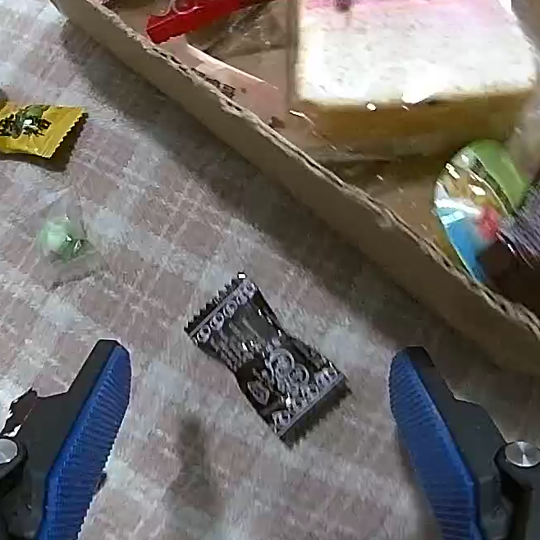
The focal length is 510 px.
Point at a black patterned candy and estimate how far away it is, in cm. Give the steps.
Location: (265, 358)
Endpoints: (238, 384), (292, 334)
Span in the image = sqrt((292 - 238)^2 + (384 - 334)^2) = 74 px
True span ≈ 2.3 cm
Depth = focal length * true span / span in the image = 510 * 2.3 / 74 = 15.9 cm
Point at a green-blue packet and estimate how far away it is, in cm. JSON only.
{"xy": [478, 189], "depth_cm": 13.7}
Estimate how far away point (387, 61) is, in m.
0.14
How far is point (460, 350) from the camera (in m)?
0.15
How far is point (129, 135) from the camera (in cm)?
19.6
